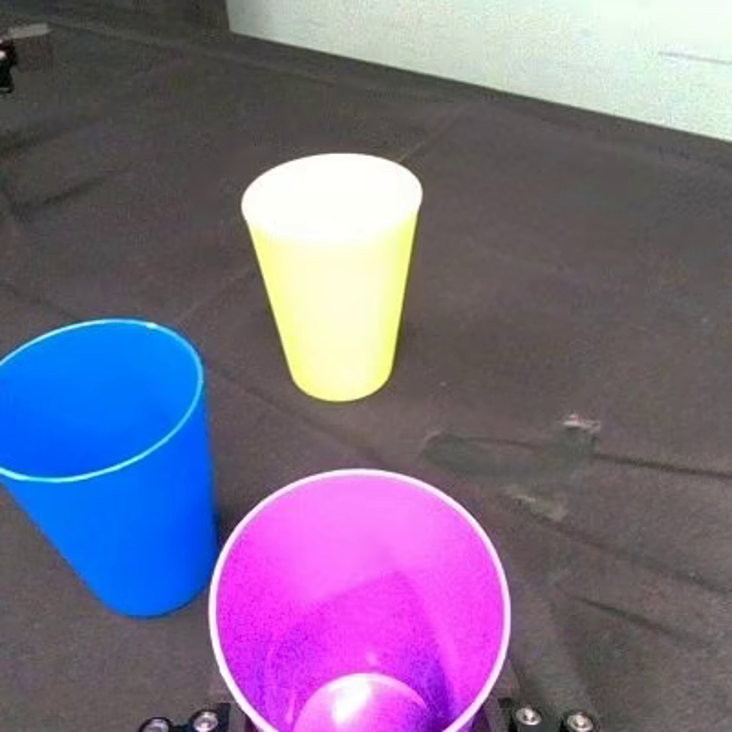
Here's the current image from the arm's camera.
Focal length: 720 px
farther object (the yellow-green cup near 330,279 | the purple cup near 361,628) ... yellow-green cup
